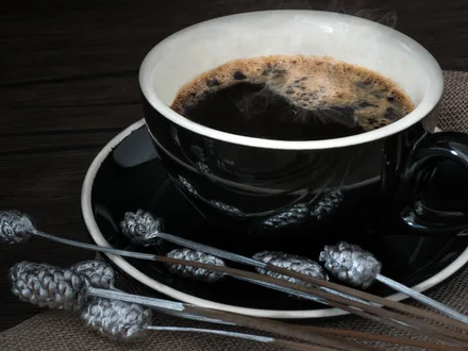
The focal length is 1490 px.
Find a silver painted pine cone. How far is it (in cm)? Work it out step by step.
Pixel: (48, 286)
Edge pixels: (9, 276), (86, 296)
Apparent size = sqrt((86 - 9)^2 + (296 - 276)^2) = 80 px
Actual size: about 2.6 cm
Distance from the camera = focal length * actual size / apparent size = 1490 * 2.6 / 80 = 48.4 cm
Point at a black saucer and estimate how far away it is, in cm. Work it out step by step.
Pixel: (159, 197)
Edge pixels: (82, 200), (449, 277)
Apparent size = sqrt((449 - 82)^2 + (277 - 200)^2) = 375 px
Actual size: about 12.9 cm
Distance from the camera = focal length * actual size / apparent size = 1490 * 12.9 / 375 = 51.3 cm
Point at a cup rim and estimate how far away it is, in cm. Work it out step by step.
Pixel: (277, 144)
Edge pixels: (140, 84), (443, 90)
Apparent size = sqrt((443 - 140)^2 + (90 - 84)^2) = 303 px
Actual size: about 10.1 cm
Distance from the camera = focal length * actual size / apparent size = 1490 * 10.1 / 303 = 49.7 cm
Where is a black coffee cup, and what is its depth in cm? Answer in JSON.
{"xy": [318, 167], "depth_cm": 47.7}
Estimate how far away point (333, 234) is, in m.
0.509
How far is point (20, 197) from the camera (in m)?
0.623
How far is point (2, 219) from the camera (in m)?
0.516
